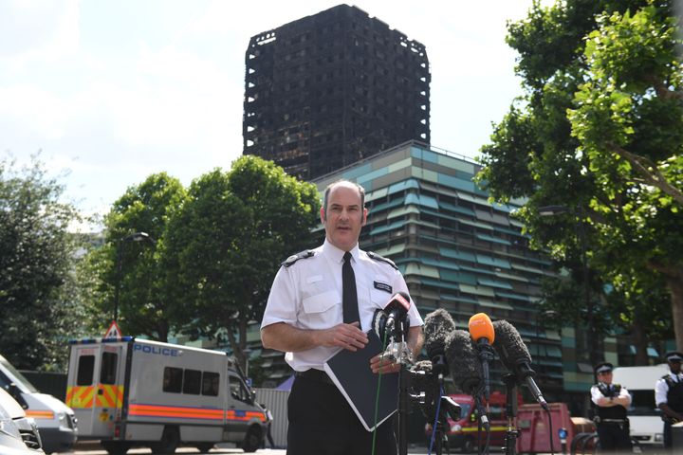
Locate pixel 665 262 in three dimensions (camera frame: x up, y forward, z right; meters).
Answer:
(-0.91, 19.09, 8.47)

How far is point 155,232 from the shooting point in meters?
43.5

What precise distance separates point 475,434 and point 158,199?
25301mm

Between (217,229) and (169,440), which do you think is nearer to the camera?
(169,440)

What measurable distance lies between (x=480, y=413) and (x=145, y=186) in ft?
147

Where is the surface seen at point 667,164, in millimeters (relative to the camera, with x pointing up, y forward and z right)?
(1445, 16719, 7464)

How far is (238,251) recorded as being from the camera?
3634 centimetres

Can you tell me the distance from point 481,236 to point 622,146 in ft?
88.8

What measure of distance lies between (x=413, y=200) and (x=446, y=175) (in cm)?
375

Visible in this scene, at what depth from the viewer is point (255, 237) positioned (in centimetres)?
3769

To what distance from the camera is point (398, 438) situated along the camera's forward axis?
10.2 feet

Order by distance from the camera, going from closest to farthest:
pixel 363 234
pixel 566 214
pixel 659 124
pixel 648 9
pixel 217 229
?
pixel 648 9 → pixel 659 124 → pixel 566 214 → pixel 217 229 → pixel 363 234

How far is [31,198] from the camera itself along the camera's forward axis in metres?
24.3

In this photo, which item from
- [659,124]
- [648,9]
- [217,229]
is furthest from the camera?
[217,229]

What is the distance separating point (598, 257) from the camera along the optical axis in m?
20.3

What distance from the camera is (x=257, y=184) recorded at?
39.2 metres

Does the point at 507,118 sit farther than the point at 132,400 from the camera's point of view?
Yes

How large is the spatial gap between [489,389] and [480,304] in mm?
39963

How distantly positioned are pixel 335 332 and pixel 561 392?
47.9 m

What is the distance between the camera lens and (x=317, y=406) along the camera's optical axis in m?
3.14

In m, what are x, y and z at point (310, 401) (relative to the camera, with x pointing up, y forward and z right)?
(-0.75, 3.16, -0.13)

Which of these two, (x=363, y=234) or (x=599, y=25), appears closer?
(x=599, y=25)

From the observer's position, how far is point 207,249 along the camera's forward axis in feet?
120
